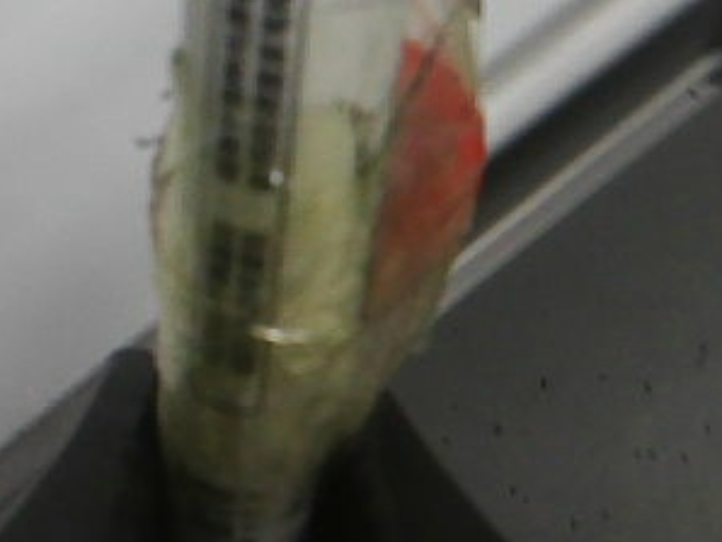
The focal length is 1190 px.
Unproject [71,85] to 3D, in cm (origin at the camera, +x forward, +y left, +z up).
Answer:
(21.5, 5.3, 3.4)

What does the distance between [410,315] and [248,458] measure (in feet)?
0.061

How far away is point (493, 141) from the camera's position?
265 mm

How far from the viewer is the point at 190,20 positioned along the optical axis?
0.245 ft

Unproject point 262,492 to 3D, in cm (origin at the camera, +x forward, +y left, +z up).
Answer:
(9.6, 0.8, -1.7)

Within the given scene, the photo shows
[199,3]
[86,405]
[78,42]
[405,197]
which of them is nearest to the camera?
[199,3]

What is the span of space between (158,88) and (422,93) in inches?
5.71

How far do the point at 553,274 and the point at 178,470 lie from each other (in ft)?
3.215

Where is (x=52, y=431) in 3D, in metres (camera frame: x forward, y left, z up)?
(0.257, 0.066, -0.034)

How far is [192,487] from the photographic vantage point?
3.81 inches

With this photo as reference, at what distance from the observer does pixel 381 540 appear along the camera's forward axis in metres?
0.085

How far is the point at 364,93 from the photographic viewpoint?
0.076m

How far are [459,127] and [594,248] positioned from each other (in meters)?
0.985

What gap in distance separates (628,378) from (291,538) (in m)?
0.966

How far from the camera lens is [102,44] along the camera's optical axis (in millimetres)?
214

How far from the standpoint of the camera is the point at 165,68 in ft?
0.734

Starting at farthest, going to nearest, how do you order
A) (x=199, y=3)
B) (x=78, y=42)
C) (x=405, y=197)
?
(x=78, y=42), (x=405, y=197), (x=199, y=3)

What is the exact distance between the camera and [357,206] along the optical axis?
82 millimetres

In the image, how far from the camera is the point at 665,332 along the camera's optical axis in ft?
3.417

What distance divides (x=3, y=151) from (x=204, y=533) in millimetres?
135

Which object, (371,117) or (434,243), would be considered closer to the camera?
(371,117)

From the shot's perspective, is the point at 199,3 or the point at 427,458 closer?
the point at 199,3

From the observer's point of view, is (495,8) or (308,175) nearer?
(308,175)
